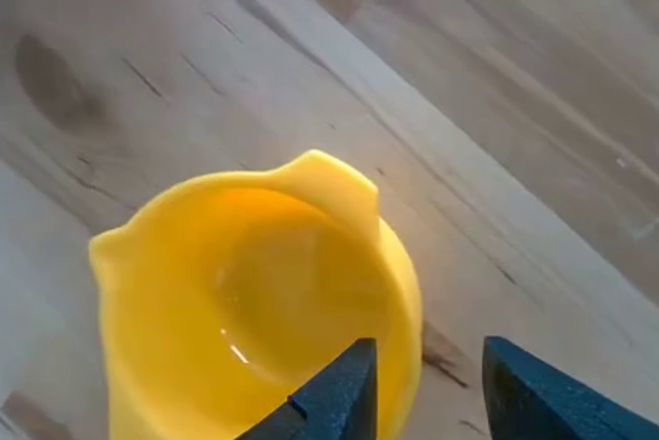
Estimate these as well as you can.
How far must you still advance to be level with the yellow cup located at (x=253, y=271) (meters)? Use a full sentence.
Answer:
The gripper's remaining advance to be level with the yellow cup located at (x=253, y=271) is 0.034 m.
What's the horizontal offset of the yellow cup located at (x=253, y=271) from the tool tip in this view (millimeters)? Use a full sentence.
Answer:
To line the gripper up with the yellow cup located at (x=253, y=271), it needs to move 49 mm to the left.
